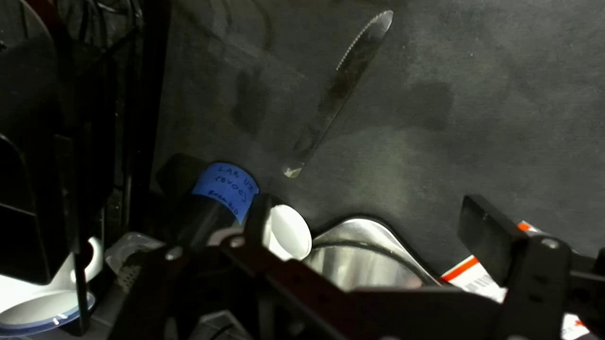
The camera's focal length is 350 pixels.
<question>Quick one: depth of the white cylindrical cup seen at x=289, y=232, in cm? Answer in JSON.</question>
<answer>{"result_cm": 33.4}</answer>
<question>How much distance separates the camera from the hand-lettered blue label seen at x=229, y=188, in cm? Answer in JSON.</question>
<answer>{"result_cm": 30.8}</answer>
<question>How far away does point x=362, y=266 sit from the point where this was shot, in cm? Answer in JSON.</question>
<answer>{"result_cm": 31.6}</answer>
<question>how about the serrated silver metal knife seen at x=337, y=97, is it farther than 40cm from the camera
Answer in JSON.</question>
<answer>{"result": false}</answer>
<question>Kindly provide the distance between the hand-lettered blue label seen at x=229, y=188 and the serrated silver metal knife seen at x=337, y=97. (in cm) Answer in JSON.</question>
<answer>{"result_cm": 12.5}</answer>
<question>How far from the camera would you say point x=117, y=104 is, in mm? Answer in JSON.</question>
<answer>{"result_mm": 261}</answer>
